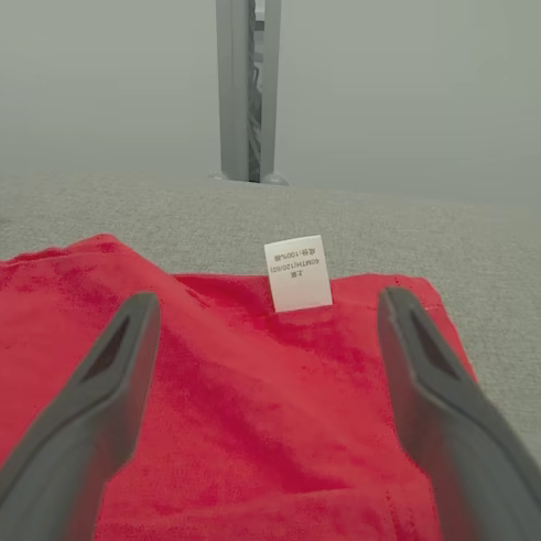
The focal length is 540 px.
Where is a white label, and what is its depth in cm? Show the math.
Pixel: (298, 271)
Opposite edges: (293, 239), (303, 307)
Size in pixels = √((303 − 293)² + (307 − 239)²) = 69 px
Real size ≈ 2.9 cm
Depth = focal length × real size ÷ size in pixels = 540 × 2.9 ÷ 69 = 22.7 cm
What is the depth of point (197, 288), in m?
0.25
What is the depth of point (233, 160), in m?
0.68
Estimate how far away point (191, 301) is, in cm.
22.2
